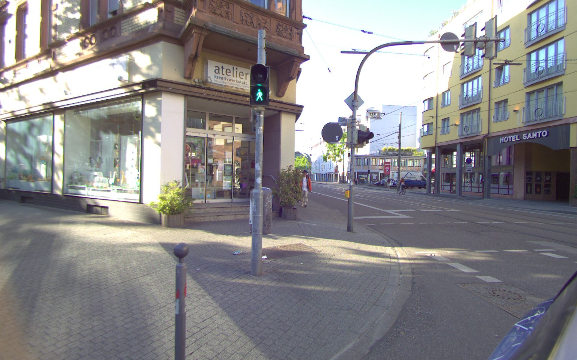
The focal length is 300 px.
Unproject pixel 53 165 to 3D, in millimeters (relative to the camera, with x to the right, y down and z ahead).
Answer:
(-7804, -349, 10086)

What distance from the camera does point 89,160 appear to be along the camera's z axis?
9.98 meters

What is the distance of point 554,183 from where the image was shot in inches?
966

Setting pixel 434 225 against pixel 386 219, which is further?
pixel 386 219

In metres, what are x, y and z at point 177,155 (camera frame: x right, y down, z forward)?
(-2.72, -0.51, 7.58)

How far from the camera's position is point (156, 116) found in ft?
24.4

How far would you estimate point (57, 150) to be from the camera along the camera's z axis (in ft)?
32.6

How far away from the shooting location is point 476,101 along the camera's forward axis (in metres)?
26.0

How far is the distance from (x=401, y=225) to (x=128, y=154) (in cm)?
906

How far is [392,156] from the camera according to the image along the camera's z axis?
221ft

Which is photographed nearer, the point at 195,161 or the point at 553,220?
the point at 195,161

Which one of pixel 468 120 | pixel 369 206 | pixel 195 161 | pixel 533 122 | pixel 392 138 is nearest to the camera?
pixel 195 161

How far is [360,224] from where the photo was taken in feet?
32.2

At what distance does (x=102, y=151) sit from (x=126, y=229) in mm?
4611

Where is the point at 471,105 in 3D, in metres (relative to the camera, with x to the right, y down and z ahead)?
(16.79, -6.21, 26.86)

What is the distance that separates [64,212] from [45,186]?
7.77ft

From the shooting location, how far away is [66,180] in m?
9.84

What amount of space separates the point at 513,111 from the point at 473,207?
1161 cm

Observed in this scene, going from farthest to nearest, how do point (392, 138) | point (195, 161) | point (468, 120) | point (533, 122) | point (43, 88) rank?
point (392, 138) > point (468, 120) > point (533, 122) > point (43, 88) > point (195, 161)

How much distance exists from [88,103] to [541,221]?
51.1ft

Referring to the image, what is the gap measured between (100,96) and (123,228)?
388 centimetres

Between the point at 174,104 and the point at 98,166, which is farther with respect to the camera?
the point at 98,166

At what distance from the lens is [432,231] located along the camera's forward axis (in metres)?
8.61
